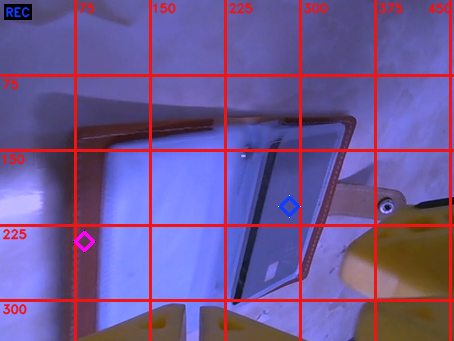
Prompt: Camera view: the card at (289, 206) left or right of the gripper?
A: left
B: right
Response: B

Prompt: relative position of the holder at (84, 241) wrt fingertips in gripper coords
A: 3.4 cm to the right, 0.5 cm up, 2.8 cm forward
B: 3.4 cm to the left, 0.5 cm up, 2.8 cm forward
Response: B

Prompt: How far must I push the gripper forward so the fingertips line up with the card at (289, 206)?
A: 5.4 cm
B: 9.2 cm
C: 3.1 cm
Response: B

